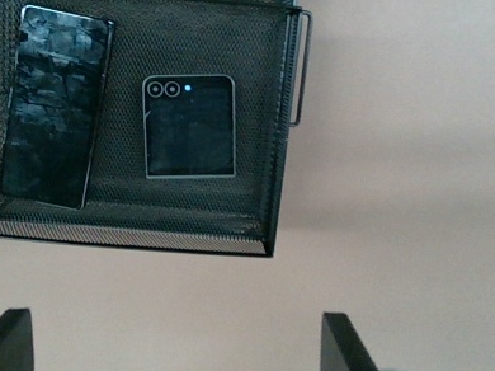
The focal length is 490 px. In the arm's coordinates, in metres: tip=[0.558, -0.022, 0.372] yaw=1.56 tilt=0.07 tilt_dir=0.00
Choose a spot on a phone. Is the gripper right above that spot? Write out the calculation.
Phone: at (62, 53)
Going straight down, the gripper lands at: (198, 156)
Gap right in the picture ≈ -0.110 m
Gap up in the picture ≈ 0.090 m
Picture right, in the arm's axes = (cos(yaw), sin(yaw)) = (cos(1.56), sin(1.56)) = (0.011, 1.000)
Picture up, in the arm's axes = (-sin(yaw), cos(yaw)) = (-1.000, 0.011)
Move = gap right * picture right + gap up * picture up = -0.110 * (0.011, 1.000) + 0.090 * (-1.000, 0.011) = (-0.091, -0.109) m
Goal = tip + move = (0.558, -0.022) + (-0.091, -0.109) = (0.467, -0.131) m
Length of the move = sqrt((-0.091)^2 + (-0.109)^2) = 0.142 m
Lined up (within 0.02 m)? 0.142 >= 0.02, so no
